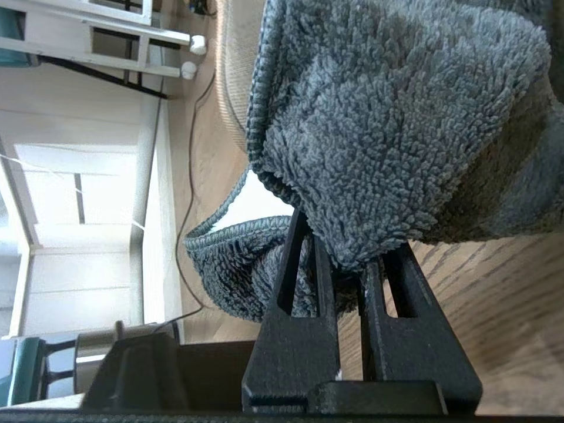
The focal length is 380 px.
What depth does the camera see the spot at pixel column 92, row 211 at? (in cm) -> 211 cm.
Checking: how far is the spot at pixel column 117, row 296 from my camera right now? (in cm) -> 218 cm.
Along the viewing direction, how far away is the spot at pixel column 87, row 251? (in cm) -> 227 cm.
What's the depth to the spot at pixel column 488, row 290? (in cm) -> 24 cm.
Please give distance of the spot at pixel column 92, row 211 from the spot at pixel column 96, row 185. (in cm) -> 17 cm.
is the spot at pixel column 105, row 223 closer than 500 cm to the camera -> Yes.
